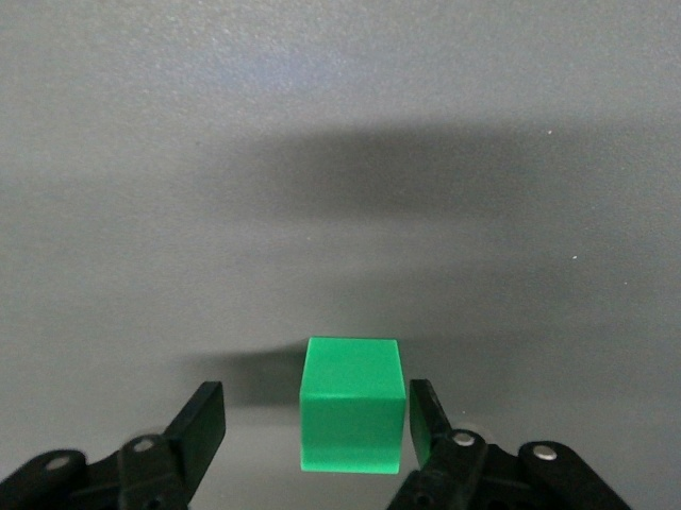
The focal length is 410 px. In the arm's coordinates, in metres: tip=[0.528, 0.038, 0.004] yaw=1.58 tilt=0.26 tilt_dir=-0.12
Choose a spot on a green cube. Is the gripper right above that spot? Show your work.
Green cube: at (352, 404)
Spot straight below the gripper: (317, 415)
Offset right in the picture ≈ 0.014 m
Offset up in the picture ≈ 0.026 m
Picture right, in the arm's axes = (cos(yaw), sin(yaw)) = (cos(1.58), sin(1.58)) = (-0.009, 1.000)
Picture up, in the arm's axes = (-sin(yaw), cos(yaw)) = (-1.000, -0.009)
Move = offset right · picture right + offset up · picture up = 0.014 · (-0.009, 1.000) + 0.026 · (-1.000, -0.009) = (-0.026, 0.014) m
New position = tip + move = (0.528, 0.038) + (-0.026, 0.014) = (0.502, 0.052) m
Length of the move = √((-0.026)² + 0.014²) = 0.030 m
Lined up (within 0.02 m)? 0.030 ≥ 0.02, so no
